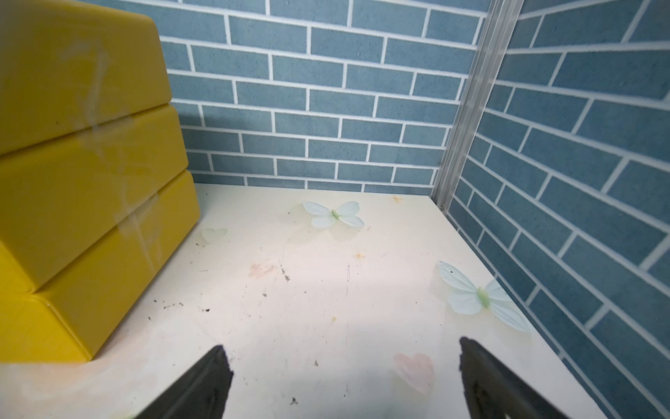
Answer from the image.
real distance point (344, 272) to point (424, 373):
5.2 inches
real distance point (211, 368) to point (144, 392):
6.3 inches
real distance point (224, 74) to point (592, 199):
21.6 inches
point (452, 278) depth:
12.6 inches
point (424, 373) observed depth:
8.4 inches
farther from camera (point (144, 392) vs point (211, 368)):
Point (144, 392)
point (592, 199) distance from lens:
10.7 inches
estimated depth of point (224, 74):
16.0 inches
